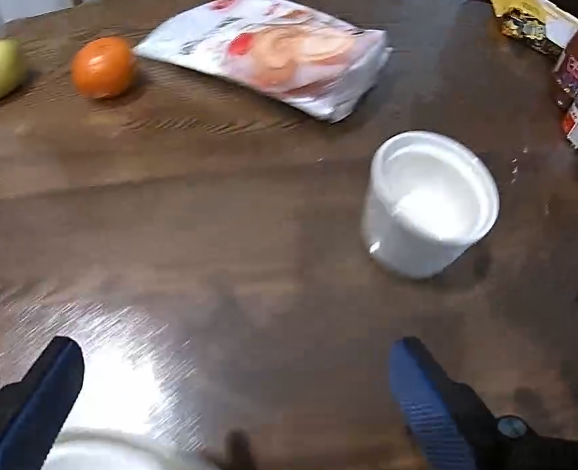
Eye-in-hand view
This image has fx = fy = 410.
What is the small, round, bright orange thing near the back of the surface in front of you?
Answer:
An orange fruit
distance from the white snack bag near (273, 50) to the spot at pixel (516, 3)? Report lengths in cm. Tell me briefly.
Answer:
Somewhere around 41.9 cm.
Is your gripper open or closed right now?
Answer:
My gripper is open.
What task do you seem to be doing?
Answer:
I seem to be reaching over a table to pick something up, possibly the white cup.
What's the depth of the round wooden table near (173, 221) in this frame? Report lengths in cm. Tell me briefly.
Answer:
The camera is 28.3 cm from the round wooden table near (173, 221).
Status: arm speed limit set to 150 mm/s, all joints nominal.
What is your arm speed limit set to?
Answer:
150 mm/s
